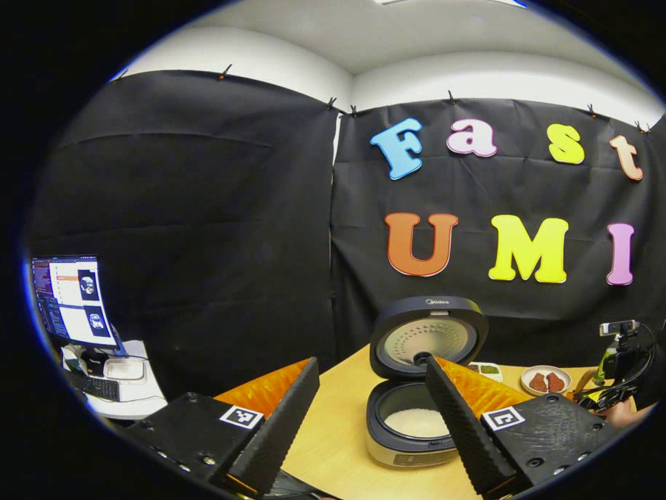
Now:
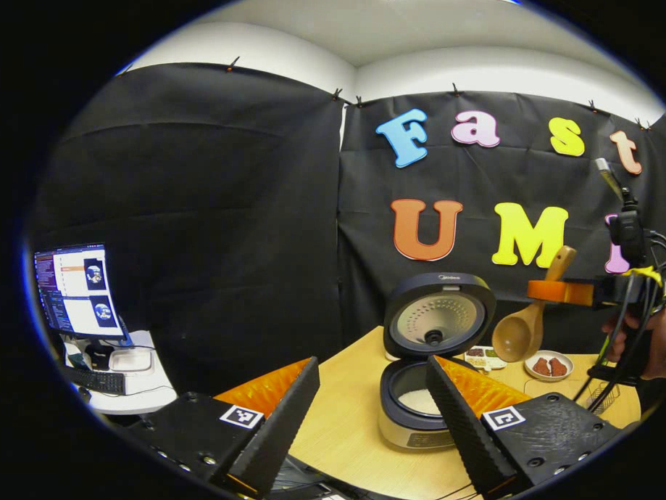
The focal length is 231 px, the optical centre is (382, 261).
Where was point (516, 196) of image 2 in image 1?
[514, 207]
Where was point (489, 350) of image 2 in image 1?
[485, 366]
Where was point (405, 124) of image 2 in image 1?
[400, 134]
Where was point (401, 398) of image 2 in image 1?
[387, 419]
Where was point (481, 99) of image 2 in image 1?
[477, 106]
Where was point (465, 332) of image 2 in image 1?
[456, 354]
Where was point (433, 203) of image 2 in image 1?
[427, 216]
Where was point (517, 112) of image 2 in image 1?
[515, 120]
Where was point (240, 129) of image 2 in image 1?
[232, 140]
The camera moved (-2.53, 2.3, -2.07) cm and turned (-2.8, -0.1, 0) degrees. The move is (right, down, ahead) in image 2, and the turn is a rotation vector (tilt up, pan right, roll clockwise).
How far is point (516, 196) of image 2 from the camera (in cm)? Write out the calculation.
Same point in image 1: (514, 207)
Lens distortion: too large to triangulate
Estimated depth ≈ 79.1 cm
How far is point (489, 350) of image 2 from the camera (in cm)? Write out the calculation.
Same point in image 1: (485, 366)
Lens distortion: too large to triangulate
Estimated depth ≈ 70.1 cm
